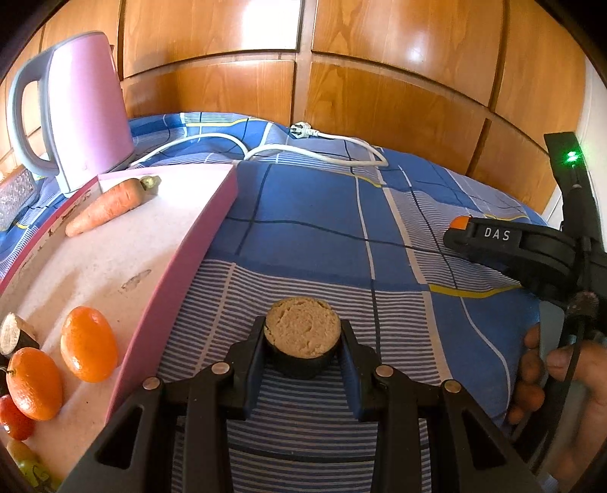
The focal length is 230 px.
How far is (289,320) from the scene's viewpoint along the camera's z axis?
102 millimetres

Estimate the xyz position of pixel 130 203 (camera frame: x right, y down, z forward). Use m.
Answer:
(-0.157, -0.056, 0.166)

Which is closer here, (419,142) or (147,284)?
(147,284)

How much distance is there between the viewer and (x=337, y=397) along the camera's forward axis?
0.098 meters

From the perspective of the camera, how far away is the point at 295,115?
0.359 meters

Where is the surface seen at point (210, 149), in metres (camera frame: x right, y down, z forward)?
(-0.128, -0.161, 0.282)

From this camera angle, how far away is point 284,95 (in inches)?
12.97

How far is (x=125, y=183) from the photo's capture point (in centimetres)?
16.0

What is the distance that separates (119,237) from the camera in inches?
5.93

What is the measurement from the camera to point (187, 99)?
1.053 ft

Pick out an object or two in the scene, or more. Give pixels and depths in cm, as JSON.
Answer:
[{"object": "checked cloth", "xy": [311, 212], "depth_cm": 20.1}, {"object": "carrot", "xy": [106, 207], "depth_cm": 15.2}, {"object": "pink tray", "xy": [182, 243], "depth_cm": 11.1}]

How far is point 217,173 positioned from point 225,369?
16.6 centimetres

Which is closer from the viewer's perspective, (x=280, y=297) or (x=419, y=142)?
(x=280, y=297)

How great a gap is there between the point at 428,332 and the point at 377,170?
0.776 feet

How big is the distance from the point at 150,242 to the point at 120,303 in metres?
0.056

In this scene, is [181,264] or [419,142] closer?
[181,264]

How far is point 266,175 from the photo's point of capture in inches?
8.89

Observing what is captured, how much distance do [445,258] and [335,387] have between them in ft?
0.520
